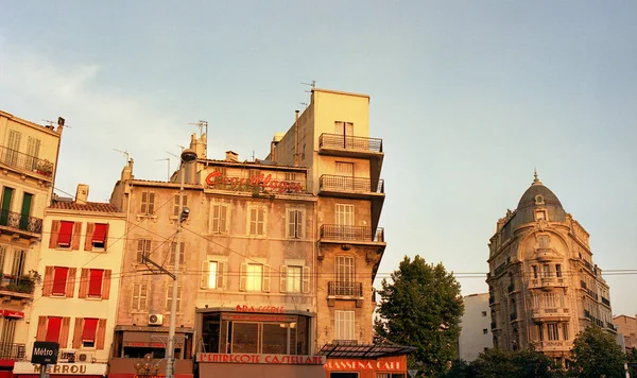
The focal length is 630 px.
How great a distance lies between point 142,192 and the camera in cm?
4050

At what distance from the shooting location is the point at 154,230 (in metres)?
39.9

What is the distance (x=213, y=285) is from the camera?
39.5 meters

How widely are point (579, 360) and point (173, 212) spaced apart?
4215 cm

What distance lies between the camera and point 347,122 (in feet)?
148

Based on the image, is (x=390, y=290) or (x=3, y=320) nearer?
(x=3, y=320)

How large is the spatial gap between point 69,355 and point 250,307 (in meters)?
10.8

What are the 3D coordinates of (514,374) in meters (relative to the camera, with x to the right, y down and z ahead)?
(20.28, 19.18, 64.94)

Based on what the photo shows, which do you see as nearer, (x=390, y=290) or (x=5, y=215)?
(x=5, y=215)

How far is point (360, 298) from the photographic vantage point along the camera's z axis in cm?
4075

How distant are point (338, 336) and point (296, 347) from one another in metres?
2.87

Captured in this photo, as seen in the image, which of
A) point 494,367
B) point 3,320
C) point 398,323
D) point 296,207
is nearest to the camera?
point 3,320

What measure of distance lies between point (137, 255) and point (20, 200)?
7.67m

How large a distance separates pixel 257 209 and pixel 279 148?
11736 millimetres

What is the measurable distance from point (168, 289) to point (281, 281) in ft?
23.3

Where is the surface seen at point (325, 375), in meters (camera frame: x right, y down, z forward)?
(0.42, 11.32, 38.09)

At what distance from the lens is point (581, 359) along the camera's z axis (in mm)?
59594

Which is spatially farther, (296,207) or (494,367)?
(494,367)

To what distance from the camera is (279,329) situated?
128ft

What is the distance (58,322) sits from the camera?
3719cm

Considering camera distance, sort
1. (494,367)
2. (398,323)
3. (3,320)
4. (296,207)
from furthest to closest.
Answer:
(494,367)
(398,323)
(296,207)
(3,320)

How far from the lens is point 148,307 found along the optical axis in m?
38.4

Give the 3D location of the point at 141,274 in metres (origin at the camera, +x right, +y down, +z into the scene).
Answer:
(-10.94, 5.29, 38.81)
